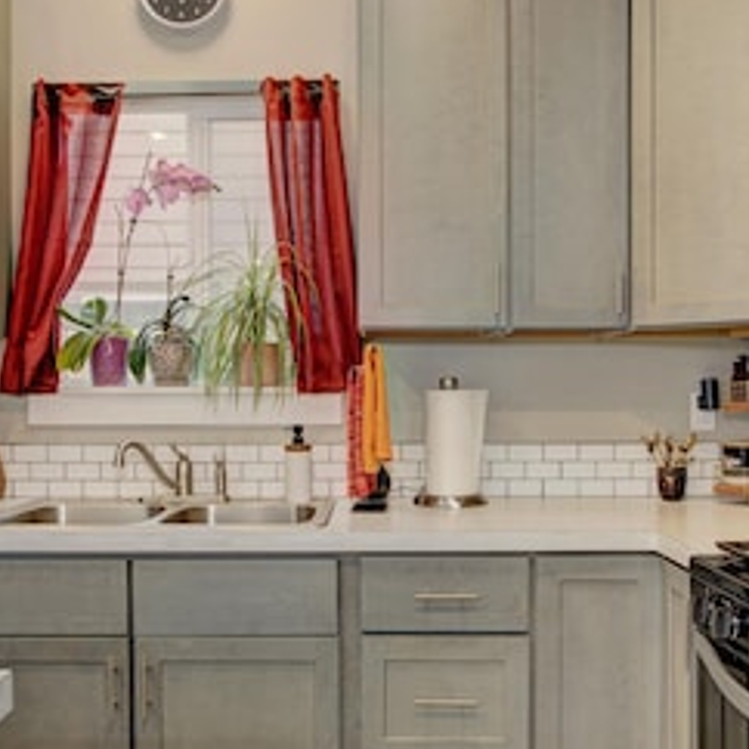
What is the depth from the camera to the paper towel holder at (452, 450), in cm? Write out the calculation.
Edge pixels: (454, 378), (446, 507)
True size across the view ≈ 33.6 cm
Apparent size = √((454 − 446)² + (507 − 378)²) = 129 px
Focal length ≈ 1130 px
Distance = focal length × true size / apparent size = 1130 × 33.6 / 129 = 294.3 cm
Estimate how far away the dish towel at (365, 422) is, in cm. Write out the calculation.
Edge pixels: (366, 342), (368, 498)
True size across the view ≈ 40.1 cm
Apparent size = √((368 − 366)² + (498 − 342)²) = 156 px
Distance = focal length × true size / apparent size = 1130 × 40.1 / 156 = 290.5 cm
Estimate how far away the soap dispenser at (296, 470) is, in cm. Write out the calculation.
Edge pixels: (299, 424), (297, 506)
True size across the view ≈ 21.4 cm
Apparent size = √((299 − 297)² + (506 − 424)²) = 82 px
Distance = focal length × true size / apparent size = 1130 × 21.4 / 82 = 294.9 cm
